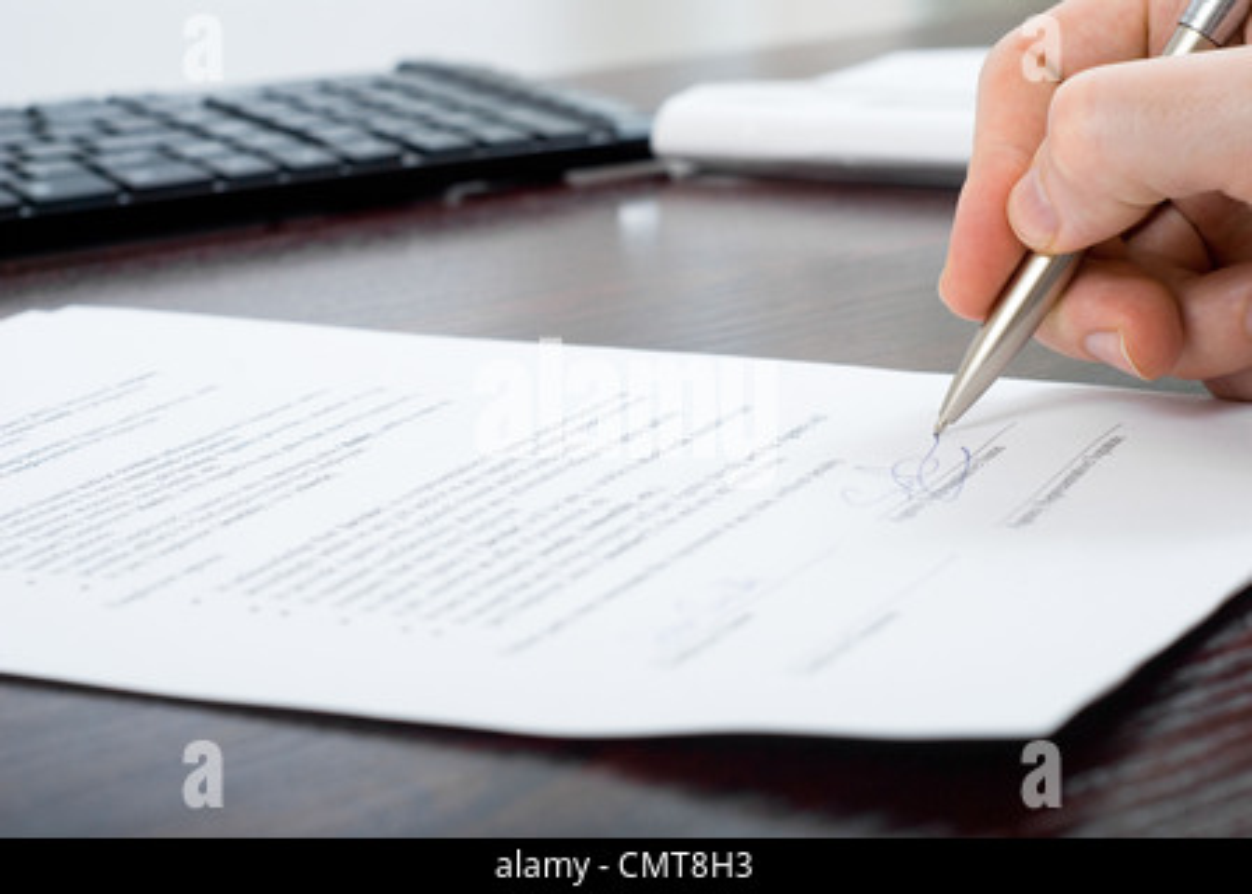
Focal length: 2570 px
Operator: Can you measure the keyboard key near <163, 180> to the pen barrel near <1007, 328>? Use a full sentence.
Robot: The distance of the keyboard key near <163, 180> from the pen barrel near <1007, 328> is about 23.8 centimeters.
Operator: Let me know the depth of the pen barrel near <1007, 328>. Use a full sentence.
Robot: The pen barrel near <1007, 328> lies at roughly 43.6 centimeters from the camera.
